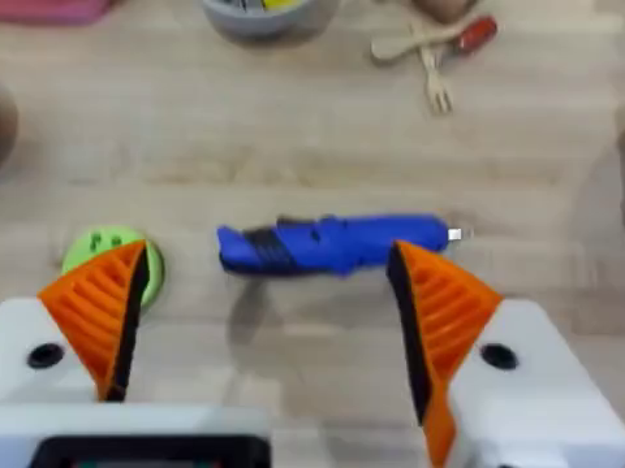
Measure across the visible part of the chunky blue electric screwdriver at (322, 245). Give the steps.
Actual span ~ 20.1 cm
Opposite edges: (219, 249), (450, 242)
Span in pixels = sqrt((450 - 219)**2 + (249 - 242)**2) = 231 px
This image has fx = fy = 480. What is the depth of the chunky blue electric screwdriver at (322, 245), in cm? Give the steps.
Depth = focal length * actual span / span in pixels = 480 * 20.1 / 231 = 41.8 cm
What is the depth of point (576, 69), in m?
0.490
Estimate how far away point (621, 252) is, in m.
0.442
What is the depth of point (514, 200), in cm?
45.7
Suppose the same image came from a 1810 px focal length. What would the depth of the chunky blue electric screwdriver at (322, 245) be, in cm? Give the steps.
Depth = focal length * actual span / span in pixels = 1810 * 20.1 / 231 = 157.5 cm
